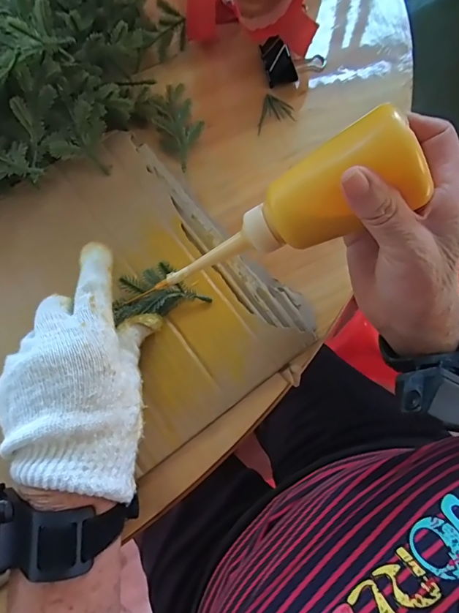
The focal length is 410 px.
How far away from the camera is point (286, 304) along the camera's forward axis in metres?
0.314

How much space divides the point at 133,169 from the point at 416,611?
35.2 centimetres

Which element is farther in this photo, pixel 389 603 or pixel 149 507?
pixel 149 507

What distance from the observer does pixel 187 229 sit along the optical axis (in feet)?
1.092

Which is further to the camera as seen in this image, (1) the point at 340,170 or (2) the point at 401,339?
(2) the point at 401,339

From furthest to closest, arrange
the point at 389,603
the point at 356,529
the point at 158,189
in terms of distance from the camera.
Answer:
the point at 158,189 > the point at 356,529 > the point at 389,603

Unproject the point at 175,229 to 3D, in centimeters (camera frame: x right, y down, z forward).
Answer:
(-4.4, -6.3, 33.3)

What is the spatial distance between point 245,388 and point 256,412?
0.020 m

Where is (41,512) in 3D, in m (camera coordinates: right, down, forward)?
(-0.101, 0.110, 0.219)

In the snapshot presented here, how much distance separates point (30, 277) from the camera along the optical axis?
1.054 ft

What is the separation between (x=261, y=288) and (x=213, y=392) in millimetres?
87

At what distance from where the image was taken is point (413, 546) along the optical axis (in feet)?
0.727

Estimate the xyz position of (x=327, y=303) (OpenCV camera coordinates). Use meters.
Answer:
(0.075, -0.002, 0.316)

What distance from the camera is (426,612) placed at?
0.201 m

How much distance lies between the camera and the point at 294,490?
37.7cm

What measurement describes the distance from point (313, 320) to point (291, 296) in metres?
0.025

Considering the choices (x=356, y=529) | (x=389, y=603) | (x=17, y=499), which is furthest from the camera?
(x=356, y=529)

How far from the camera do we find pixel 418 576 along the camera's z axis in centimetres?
21.0

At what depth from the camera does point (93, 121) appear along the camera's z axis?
1.118 feet

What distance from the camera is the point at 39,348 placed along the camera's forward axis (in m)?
0.238

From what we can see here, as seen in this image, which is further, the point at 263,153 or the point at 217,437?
the point at 263,153

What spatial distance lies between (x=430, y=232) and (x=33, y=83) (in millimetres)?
311

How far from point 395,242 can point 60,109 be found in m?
0.283
